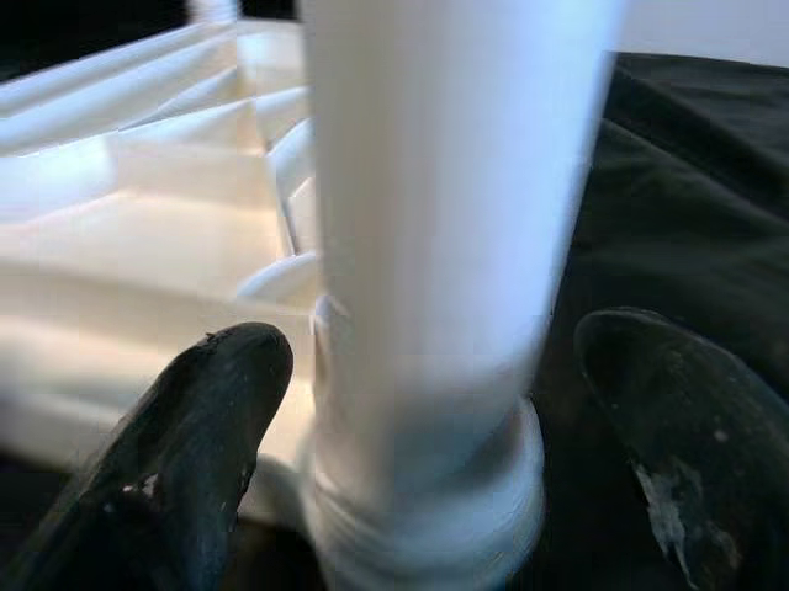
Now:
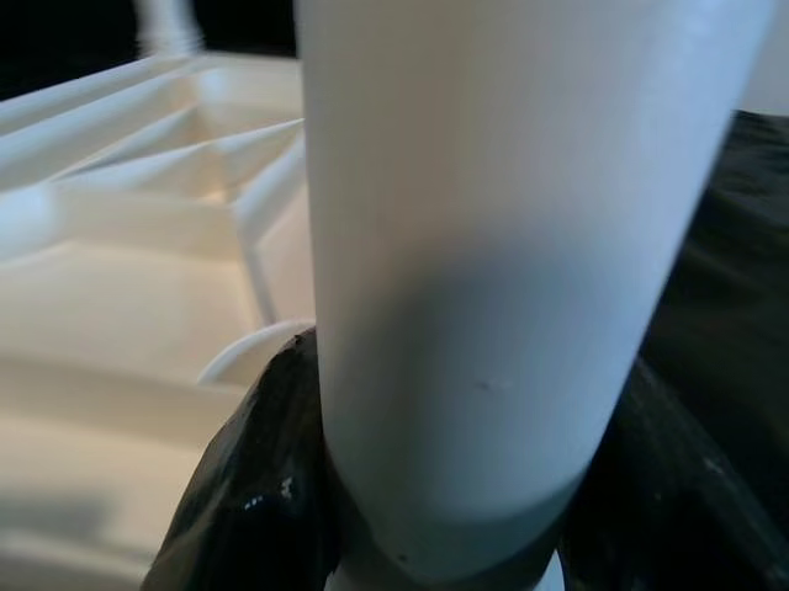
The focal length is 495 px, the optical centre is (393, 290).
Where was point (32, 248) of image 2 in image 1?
[99, 189]
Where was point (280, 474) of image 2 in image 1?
moved
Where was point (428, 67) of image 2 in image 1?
out of view
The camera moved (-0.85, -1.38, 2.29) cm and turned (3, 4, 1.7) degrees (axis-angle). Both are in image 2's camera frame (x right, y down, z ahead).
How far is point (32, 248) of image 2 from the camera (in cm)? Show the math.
Same point in image 1: (99, 189)
Lens distortion: small
With the camera's turn undone = (99, 189) rotated by (-3, -4, -1.7) degrees = (50, 221)
Disparity in y = 221 - 248 = -27 px
Pixels from centre = 221 - 290 = -69 px
Depth = (focal length · move down - pixels from centre · move ahead) / disparity = (495 · (-1.38) - (-69) · 2.29) / (-27) = (-683.1 - (-158.01)) / (-27) = -525.09 / (-27) = 19.4 cm
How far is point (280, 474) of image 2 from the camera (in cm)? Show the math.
Same point in image 1: it moved, so can't triangulate
Depth by eye ≈ 5.5 cm
